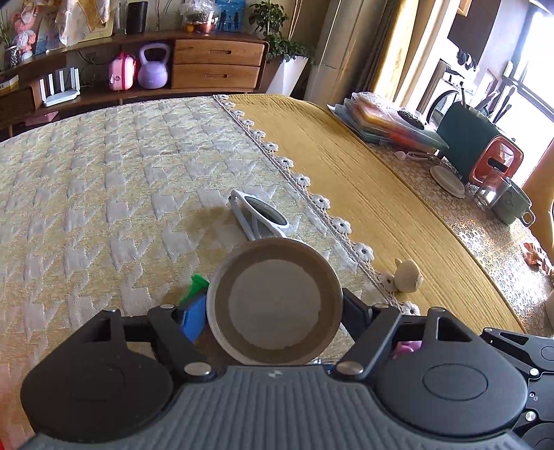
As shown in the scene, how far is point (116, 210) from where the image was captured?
0.198 metres

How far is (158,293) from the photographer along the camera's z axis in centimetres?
16.2

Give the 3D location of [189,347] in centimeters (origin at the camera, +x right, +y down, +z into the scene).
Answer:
(-2.5, 3.5, 6.9)

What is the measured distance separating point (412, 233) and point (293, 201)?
14.5 centimetres

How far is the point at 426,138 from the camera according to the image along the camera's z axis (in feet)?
1.359

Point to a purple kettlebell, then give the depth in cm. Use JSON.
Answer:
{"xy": [154, 68], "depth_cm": 106.6}

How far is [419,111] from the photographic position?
4.934ft

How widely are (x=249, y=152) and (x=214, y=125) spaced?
3.15 inches

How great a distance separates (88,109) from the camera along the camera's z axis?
1.163m

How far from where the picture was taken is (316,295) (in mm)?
140

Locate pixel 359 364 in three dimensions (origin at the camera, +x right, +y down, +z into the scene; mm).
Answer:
(23, 36, 61)

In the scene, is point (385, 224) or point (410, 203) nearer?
point (385, 224)

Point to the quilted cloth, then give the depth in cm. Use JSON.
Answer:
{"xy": [104, 194], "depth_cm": 20.7}

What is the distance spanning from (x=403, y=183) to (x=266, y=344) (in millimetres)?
316

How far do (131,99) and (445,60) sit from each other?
212.2 centimetres

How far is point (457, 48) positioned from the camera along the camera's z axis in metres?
1.153

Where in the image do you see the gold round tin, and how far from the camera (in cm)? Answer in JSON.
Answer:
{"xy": [275, 303], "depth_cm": 13.9}

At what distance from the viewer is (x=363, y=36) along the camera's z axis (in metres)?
1.187

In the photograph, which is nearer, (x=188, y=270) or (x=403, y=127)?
(x=188, y=270)

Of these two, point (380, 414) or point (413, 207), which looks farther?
point (413, 207)
